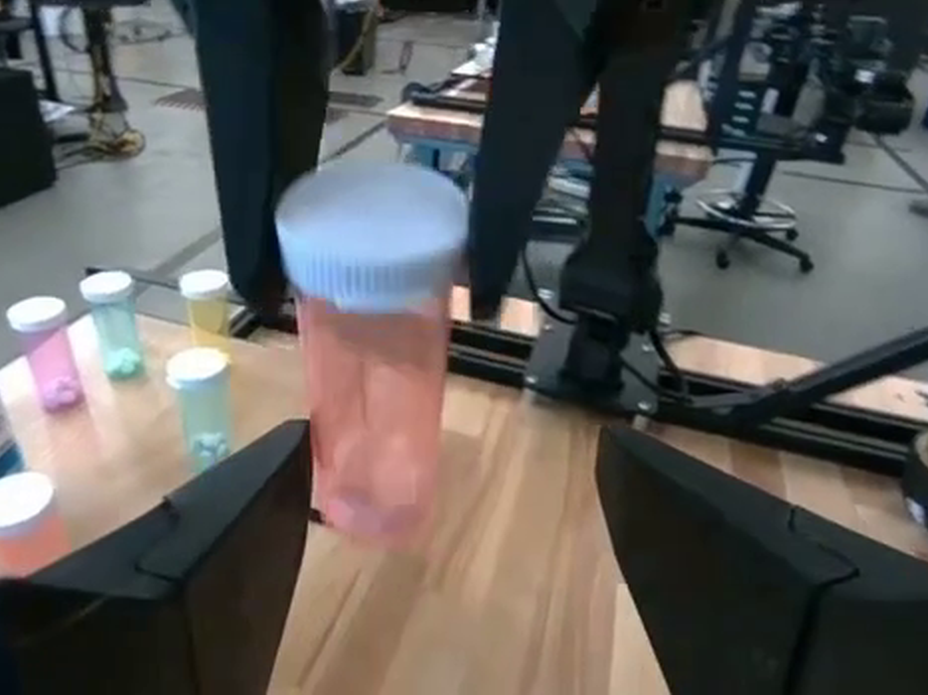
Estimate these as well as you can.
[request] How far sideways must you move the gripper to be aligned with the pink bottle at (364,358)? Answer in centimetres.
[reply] Looks like 1.7 centimetres left.
